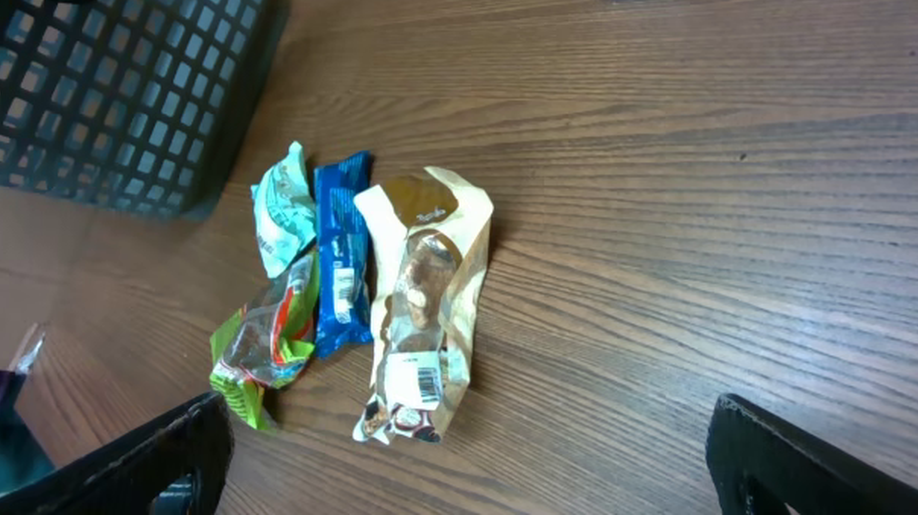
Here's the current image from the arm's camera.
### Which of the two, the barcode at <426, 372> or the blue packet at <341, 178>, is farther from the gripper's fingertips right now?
The blue packet.

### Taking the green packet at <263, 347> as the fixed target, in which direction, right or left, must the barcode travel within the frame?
Left.

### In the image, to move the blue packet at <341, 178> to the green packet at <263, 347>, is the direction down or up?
Down.

